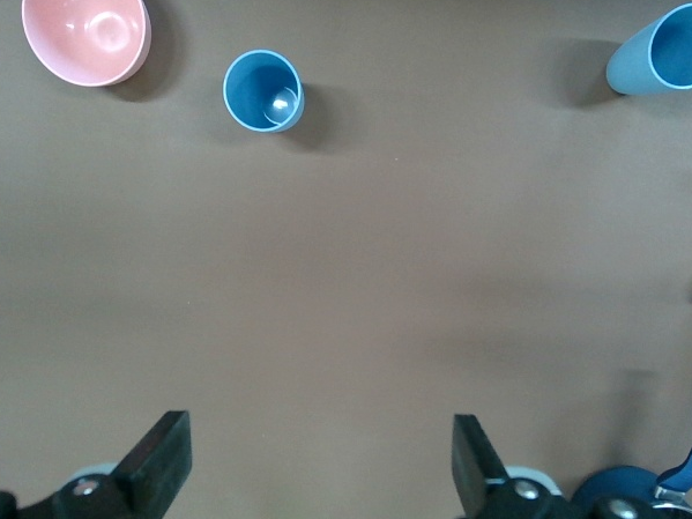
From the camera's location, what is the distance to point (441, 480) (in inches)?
25.83

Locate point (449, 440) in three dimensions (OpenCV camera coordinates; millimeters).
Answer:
(151, 263, 641)

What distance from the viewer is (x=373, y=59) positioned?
1.770 feet

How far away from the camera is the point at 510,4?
1.707 ft

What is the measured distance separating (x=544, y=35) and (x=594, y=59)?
0.222 ft

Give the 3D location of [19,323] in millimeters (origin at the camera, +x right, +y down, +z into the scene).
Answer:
(-459, 89, 630)

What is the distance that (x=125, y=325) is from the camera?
2.048ft

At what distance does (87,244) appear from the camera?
1.975 ft

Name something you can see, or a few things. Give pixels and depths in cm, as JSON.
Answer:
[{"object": "dark blue lidded saucepan", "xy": [617, 481], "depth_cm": 61.2}, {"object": "short muted blue cup", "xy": [262, 89], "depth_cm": 53.8}, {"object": "longer blue cup", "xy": [663, 50], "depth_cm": 49.8}]

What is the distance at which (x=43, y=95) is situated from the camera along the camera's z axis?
0.564 metres

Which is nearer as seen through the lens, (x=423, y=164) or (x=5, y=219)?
(x=423, y=164)

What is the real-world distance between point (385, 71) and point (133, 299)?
0.449m

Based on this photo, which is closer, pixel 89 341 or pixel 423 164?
pixel 423 164

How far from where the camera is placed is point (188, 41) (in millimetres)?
544

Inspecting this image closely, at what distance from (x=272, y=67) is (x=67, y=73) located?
0.238 m

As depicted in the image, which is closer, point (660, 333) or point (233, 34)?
point (233, 34)

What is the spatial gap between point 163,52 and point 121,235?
0.238 m

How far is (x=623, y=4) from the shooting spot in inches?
20.27
